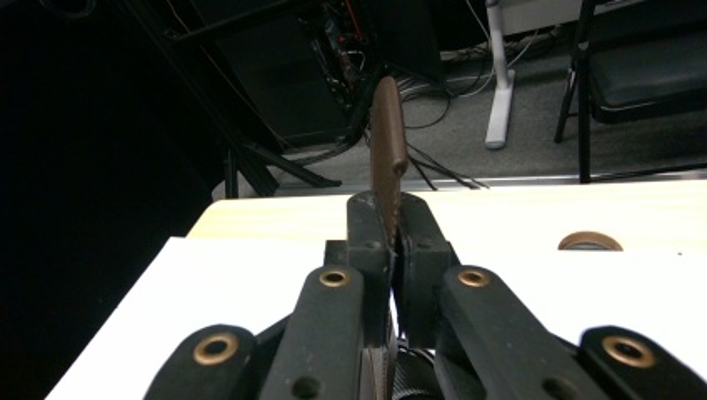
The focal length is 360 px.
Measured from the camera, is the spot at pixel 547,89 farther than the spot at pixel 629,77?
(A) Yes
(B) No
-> (A)
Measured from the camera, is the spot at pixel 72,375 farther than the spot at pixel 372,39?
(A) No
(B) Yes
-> (A)
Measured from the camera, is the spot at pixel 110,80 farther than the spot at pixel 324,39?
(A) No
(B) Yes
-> (A)
